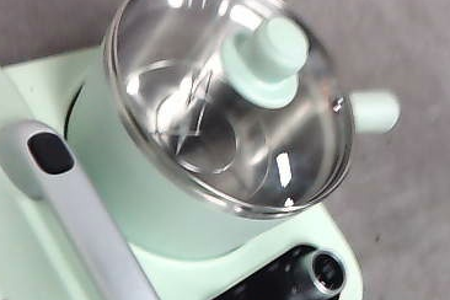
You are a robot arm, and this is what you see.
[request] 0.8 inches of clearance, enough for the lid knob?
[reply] No
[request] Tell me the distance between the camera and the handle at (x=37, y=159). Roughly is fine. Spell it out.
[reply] Ten inches
